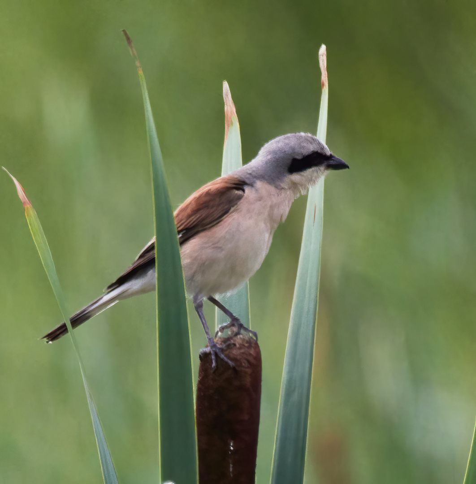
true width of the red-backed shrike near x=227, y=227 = 4.8 centimetres
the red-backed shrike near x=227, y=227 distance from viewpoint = 36.2 centimetres
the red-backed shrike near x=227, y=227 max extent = 16.7 centimetres
